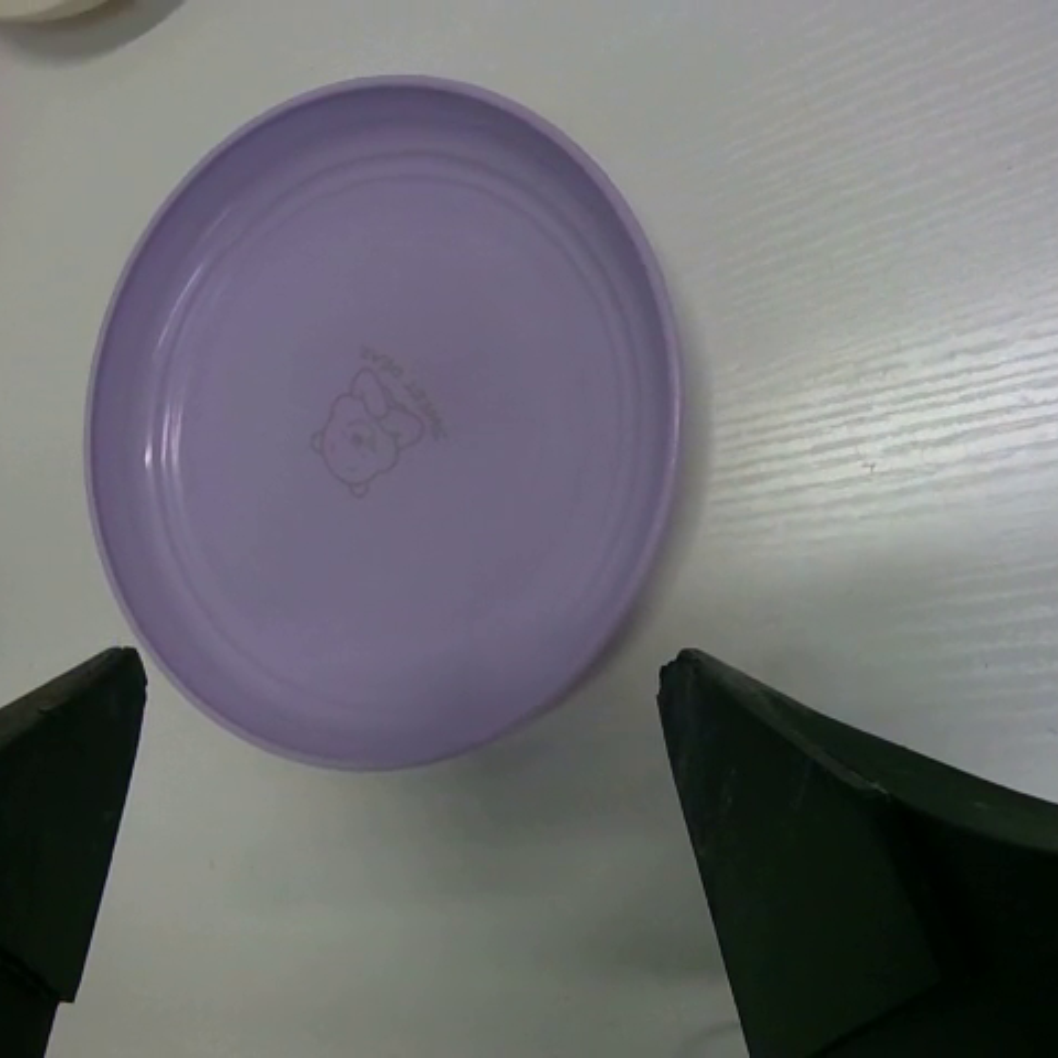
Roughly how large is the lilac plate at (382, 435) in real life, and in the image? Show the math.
Physical span ~ 19.6 cm
Edges: (384, 80), (384, 765)
Apparent span = 765 - 80 = 685 px
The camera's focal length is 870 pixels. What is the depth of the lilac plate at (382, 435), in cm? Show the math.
Depth = focal length * physical span / apparent span = 870 * 19.6 / 685 = 24.9 cm
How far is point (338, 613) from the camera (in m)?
0.276
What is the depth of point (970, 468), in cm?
19.8
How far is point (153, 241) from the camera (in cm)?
28.0
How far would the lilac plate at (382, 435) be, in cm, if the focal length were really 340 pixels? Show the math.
Depth = focal length * physical span / apparent span = 340 * 19.6 / 685 = 9.7 cm
